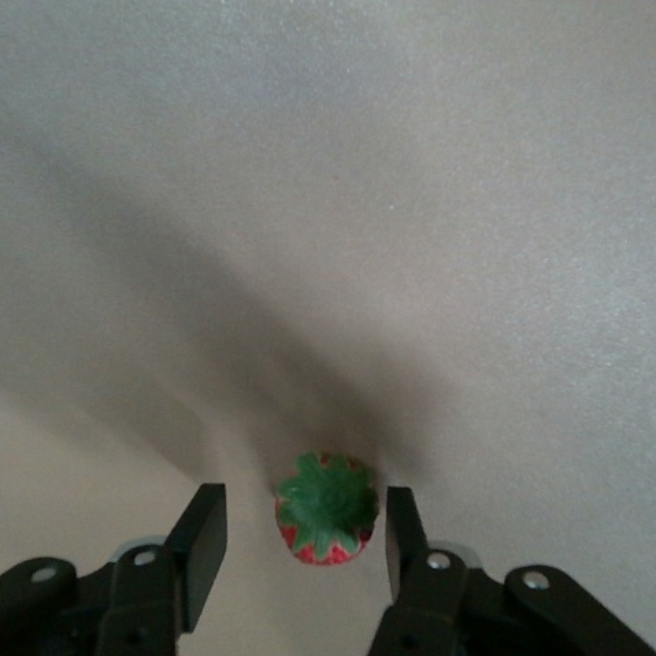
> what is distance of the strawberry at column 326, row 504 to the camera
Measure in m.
0.154 m
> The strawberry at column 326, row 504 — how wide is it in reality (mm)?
31 mm
